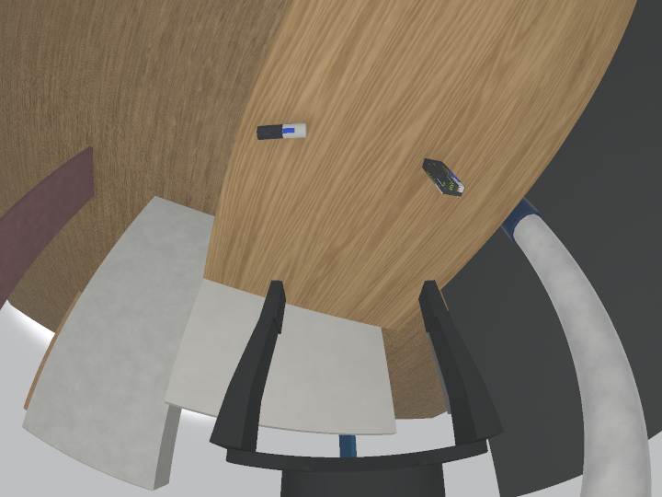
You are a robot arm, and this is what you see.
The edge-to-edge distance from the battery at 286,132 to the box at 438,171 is 0.188 metres.
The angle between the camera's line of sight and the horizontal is 50°.
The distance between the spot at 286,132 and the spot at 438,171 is 0.224 metres.
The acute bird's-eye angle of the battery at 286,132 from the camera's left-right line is 0°.
